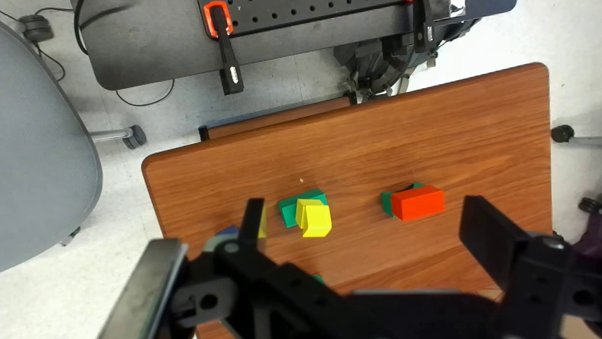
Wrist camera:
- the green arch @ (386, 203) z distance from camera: 53.3 cm
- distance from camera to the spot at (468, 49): 142.5 cm
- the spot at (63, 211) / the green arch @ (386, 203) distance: 61.7 cm
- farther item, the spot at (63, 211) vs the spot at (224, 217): the spot at (63, 211)
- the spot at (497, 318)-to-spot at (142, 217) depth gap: 115.5 cm
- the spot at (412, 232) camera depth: 58.0 cm
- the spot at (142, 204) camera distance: 122.2 cm
